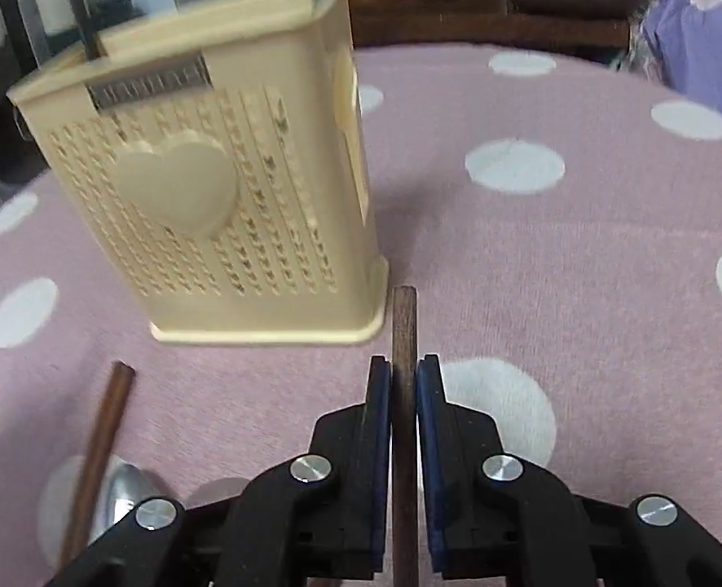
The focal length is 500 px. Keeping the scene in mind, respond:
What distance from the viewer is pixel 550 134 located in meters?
0.355

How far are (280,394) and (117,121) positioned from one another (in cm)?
14.0

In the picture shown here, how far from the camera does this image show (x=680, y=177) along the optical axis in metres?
0.289

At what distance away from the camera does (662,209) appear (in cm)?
27.0

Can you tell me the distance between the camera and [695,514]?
0.149 meters

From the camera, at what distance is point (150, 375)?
25.4 cm

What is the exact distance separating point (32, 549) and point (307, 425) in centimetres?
16.0

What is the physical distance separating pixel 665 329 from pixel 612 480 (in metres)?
0.086

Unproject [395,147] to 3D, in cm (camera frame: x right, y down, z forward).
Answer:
(2.6, -11.2, 37.4)

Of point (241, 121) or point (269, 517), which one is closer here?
point (269, 517)

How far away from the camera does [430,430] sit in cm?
9.0

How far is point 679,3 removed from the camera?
1.636 feet

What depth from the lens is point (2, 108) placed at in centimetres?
79.7

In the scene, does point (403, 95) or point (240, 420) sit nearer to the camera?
point (240, 420)

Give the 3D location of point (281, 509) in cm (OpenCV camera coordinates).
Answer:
(-1.2, 3.2, 6.9)

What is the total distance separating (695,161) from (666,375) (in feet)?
0.656

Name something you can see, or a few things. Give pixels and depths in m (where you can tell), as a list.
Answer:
- metal spoon bowl [129,497]
- loose brown chopstick [100,452]: 0.217 m

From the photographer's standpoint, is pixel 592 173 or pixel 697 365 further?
pixel 592 173
